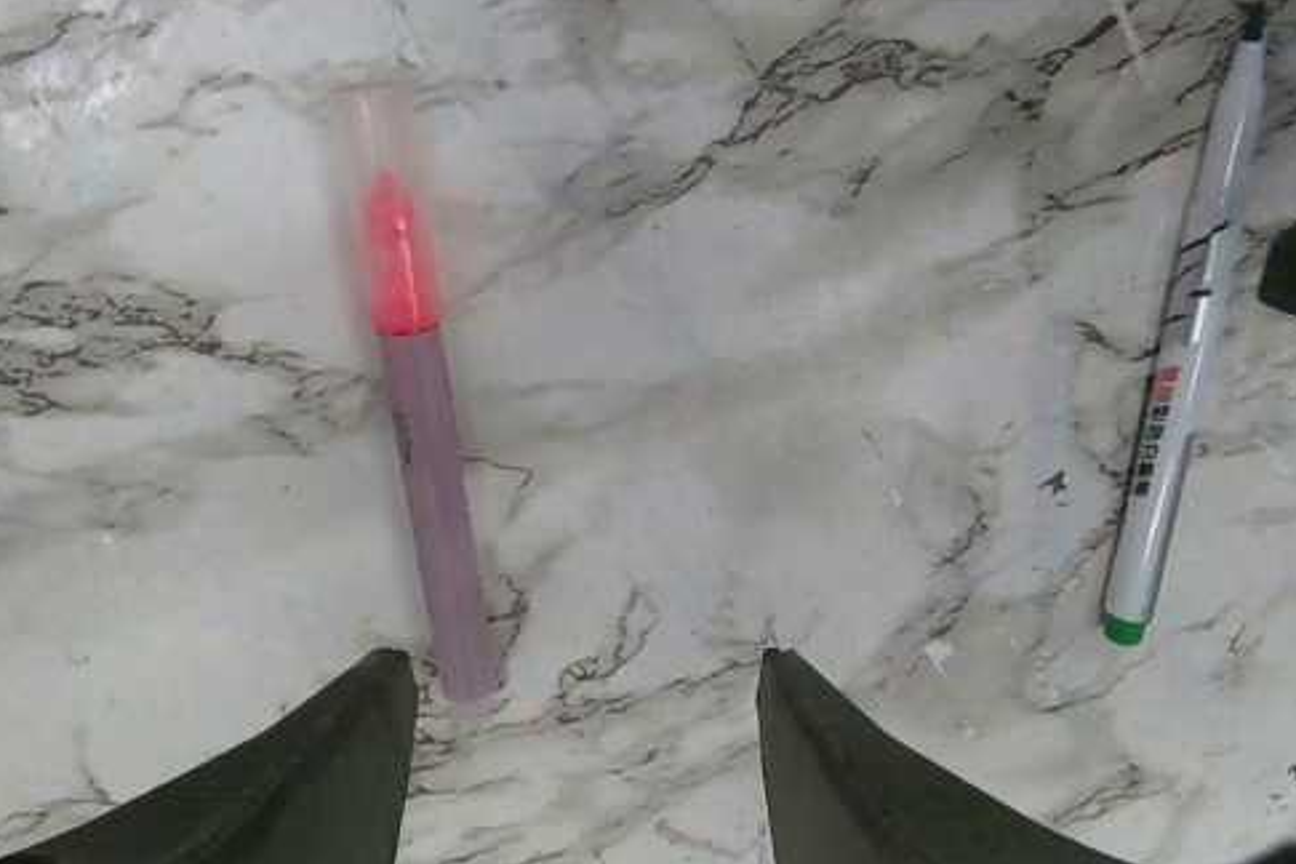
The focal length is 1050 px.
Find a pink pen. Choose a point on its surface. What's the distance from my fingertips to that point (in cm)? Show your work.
Where the fingertips would meet: at (587, 673), depth ≈ 14.9 cm
Pink pen: at (404, 300), depth ≈ 17.7 cm
Forward = object depth − fingertip depth = 17.7 − 14.9 = 2.8 cm
Right of the fingertips ≈ -3.2 cm
Down from the fingertips ≈ -6.0 cm
Straight-line distance = √(forward² + right² + down²) = √(2.8² + (-3.2)² + (-6.0)²) = 7.4 cm
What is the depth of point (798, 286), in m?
0.199
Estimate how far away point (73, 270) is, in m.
0.171
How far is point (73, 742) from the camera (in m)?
0.207
